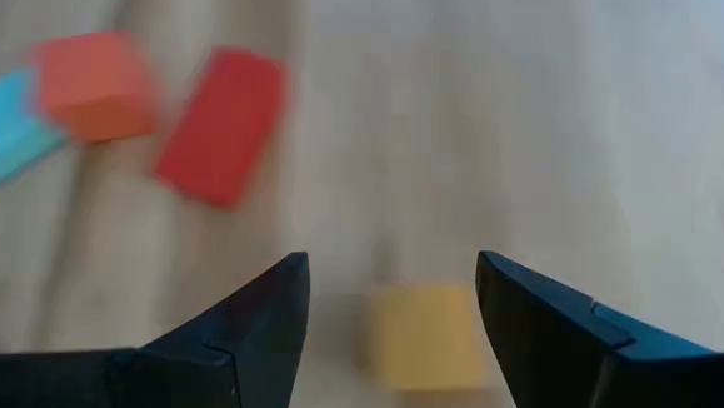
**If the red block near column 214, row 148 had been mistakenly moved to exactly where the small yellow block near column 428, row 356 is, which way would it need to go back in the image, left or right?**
left

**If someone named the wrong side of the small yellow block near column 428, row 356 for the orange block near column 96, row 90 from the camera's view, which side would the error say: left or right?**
right

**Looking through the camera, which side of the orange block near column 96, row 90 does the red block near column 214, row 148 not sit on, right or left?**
left

